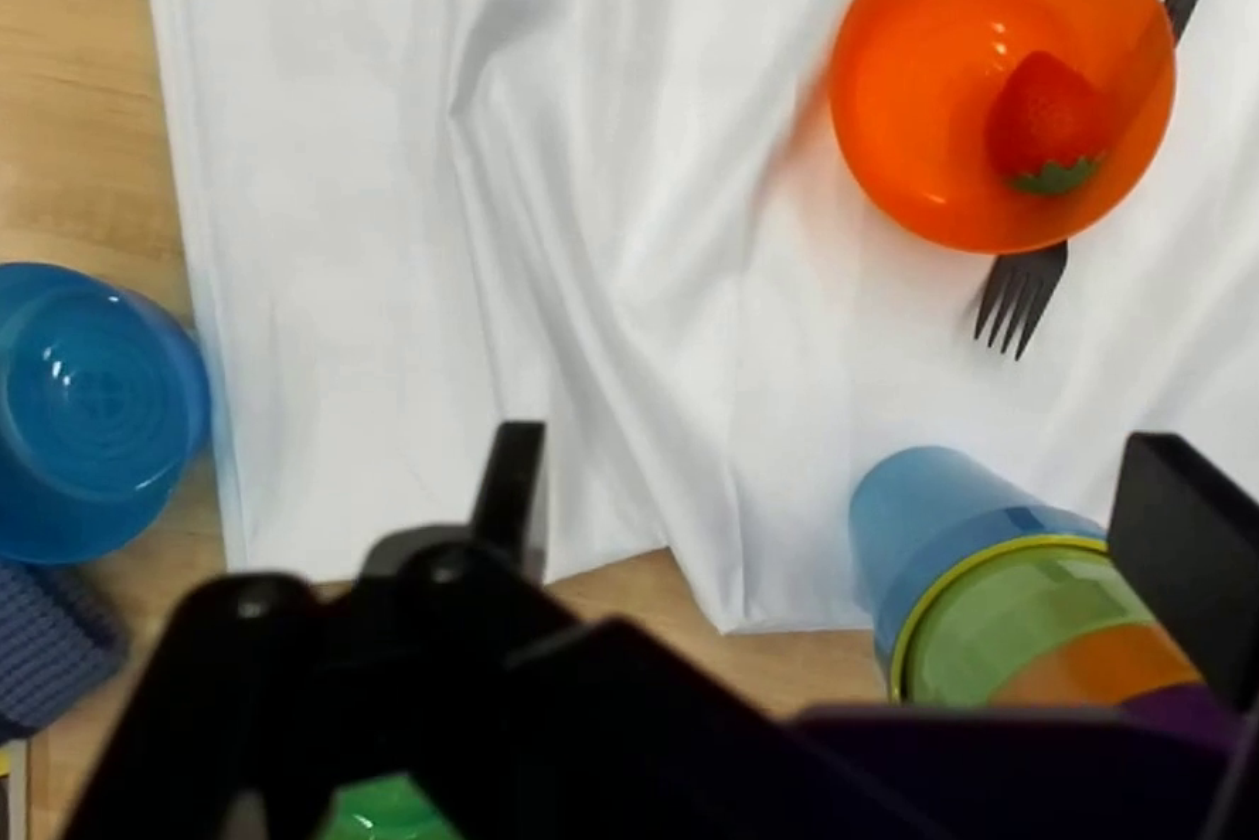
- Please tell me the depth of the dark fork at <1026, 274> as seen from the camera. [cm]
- 41.2 centimetres
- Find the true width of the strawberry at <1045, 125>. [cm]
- 4.4 centimetres
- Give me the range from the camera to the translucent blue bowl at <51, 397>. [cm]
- 44.6 centimetres
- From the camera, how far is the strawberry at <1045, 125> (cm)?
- 36.9 centimetres
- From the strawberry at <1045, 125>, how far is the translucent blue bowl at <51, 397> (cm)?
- 41.7 centimetres
